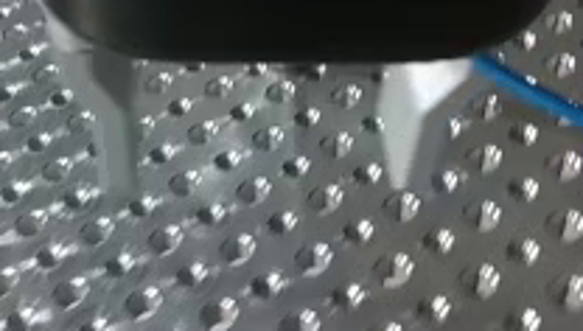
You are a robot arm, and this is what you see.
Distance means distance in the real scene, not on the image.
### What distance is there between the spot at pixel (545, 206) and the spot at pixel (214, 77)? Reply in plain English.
It comes to 10.6 centimeters.

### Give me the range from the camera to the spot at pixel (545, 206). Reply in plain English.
That's 22.9 centimeters.

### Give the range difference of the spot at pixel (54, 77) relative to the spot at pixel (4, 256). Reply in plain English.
It's 5.0 centimeters deeper.

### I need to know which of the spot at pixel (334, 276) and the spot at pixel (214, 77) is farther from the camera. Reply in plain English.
My answer is the spot at pixel (214, 77).

